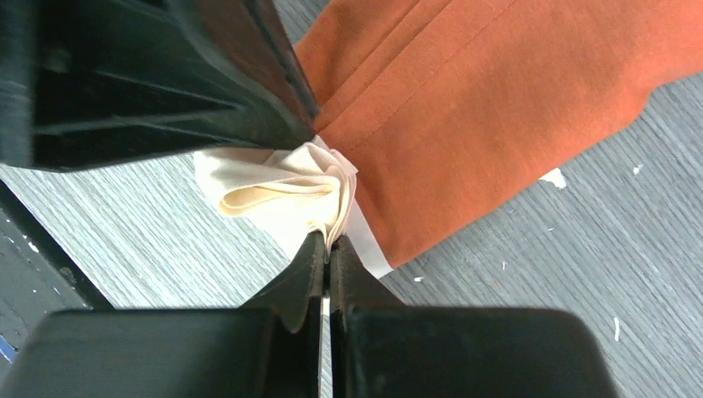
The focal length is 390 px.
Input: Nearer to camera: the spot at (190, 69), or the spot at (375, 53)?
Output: spot at (190, 69)
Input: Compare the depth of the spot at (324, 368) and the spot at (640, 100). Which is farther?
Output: spot at (640, 100)
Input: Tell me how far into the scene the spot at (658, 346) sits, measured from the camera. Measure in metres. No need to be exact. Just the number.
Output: 0.15
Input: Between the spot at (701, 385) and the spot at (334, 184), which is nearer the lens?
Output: spot at (334, 184)
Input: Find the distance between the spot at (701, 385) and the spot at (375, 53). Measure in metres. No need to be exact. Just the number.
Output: 0.17
